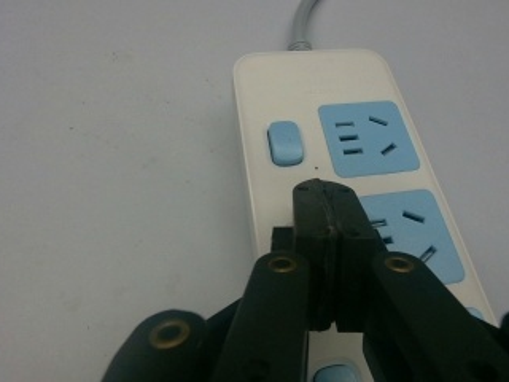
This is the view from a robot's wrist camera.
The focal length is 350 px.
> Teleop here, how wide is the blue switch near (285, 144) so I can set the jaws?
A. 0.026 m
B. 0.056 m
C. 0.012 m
C.
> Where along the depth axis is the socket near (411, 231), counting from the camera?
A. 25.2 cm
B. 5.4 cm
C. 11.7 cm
C.
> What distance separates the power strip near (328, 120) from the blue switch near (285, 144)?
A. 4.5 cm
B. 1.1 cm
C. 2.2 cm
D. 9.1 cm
C.
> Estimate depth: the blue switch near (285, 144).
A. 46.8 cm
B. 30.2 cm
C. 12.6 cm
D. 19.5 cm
C.
